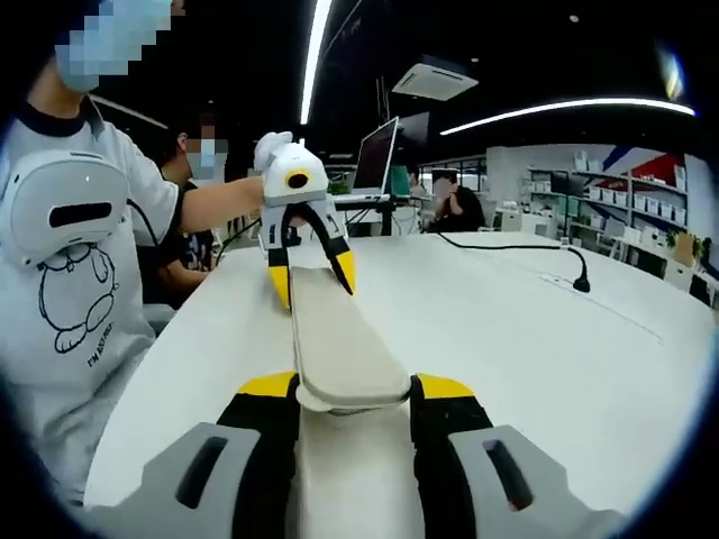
Q1. Range to the open laptop located at x=376, y=163?
Options: 27.1 in | 13.2 in
A1. 27.1 in

Q2. Range to the case located at x=337, y=347?
Options: 11.0 in | 7.5 in | 5.1 in
A2. 5.1 in

Q3. Range to the surface at x=373, y=420?
Options: 1.0 in | 4.7 in | 0.5 in | 2.2 in
A3. 4.7 in

Q4. Range to the surface at x=311, y=450?
Options: 5.9 in | 14.5 in | 9.3 in | 3.8 in
A4. 3.8 in

Q5. Range to the surface at x=248, y=254?
Options: 10.6 in | 20.9 in | 80.9 in | 41.1 in
A5. 20.9 in

Q6. Range to the surface at x=162, y=319?
Options: 9.6 in | 21.0 in | 14.2 in
A6. 14.2 in

Q7. Estimate the camera's range to the surface at x=444, y=280.
Options: 13.6 in | 26.7 in
A7. 13.6 in

Q8. Judge whether the surface at x=338, y=440 lies more than 1.9 in away from the camera.
Options: No | Yes
A8. Yes

